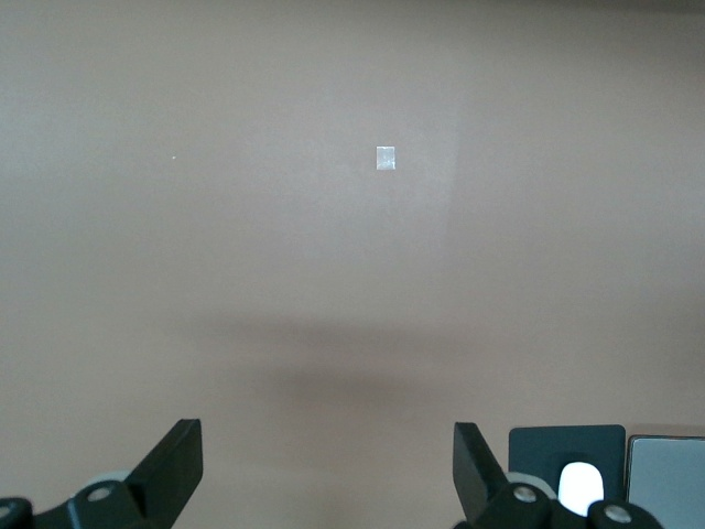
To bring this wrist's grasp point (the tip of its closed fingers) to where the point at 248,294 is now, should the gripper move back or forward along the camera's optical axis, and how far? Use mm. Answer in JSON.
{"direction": "forward", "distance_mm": 409}

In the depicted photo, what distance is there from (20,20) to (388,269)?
56.5 centimetres

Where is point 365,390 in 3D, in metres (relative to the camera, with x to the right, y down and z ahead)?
(0.013, 0.167, 0.586)

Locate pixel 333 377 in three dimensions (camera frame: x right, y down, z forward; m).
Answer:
(-0.031, 0.148, 0.584)

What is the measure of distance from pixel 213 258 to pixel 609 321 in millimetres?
540

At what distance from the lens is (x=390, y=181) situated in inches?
21.91

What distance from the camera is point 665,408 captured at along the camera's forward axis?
583 mm

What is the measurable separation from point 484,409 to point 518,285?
0.579 feet

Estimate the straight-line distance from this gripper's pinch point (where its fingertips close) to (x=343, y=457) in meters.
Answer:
0.477

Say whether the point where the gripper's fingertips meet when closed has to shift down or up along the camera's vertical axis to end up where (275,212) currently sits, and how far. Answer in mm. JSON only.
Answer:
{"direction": "up", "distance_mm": 137}

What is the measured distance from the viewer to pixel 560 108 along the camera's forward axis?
21.42 inches

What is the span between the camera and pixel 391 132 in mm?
550

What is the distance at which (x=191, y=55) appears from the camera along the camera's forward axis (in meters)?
0.541

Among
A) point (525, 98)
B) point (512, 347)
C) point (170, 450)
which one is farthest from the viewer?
point (512, 347)

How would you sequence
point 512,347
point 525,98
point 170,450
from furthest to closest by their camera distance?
point 512,347 > point 525,98 > point 170,450

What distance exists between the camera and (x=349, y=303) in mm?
574

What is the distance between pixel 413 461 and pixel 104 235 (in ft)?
1.718

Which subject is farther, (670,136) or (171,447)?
(670,136)

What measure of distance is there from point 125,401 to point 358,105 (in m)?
0.514

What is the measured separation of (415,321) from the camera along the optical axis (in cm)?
57.5

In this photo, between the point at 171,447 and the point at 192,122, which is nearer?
the point at 171,447

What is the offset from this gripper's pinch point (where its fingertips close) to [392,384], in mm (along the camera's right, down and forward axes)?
(61, 95, 420)

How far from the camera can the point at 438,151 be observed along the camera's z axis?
0.552 metres

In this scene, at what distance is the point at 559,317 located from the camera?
0.573 metres

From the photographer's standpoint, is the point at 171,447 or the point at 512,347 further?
the point at 512,347

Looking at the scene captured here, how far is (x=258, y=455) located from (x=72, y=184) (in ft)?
1.462

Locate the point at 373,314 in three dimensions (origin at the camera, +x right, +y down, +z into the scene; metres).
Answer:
(0.024, 0.061, 0.575)
